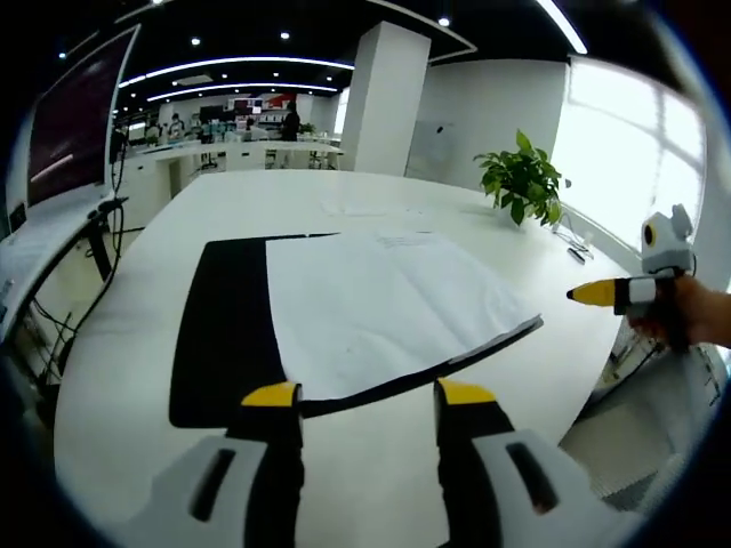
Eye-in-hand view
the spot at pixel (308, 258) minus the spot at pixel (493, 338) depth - 10.1 cm
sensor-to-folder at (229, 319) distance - 22.8 cm
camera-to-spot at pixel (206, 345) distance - 19.2 cm
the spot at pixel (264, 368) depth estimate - 19.1 cm
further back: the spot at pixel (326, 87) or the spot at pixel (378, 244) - The spot at pixel (326, 87)
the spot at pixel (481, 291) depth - 33.4 cm
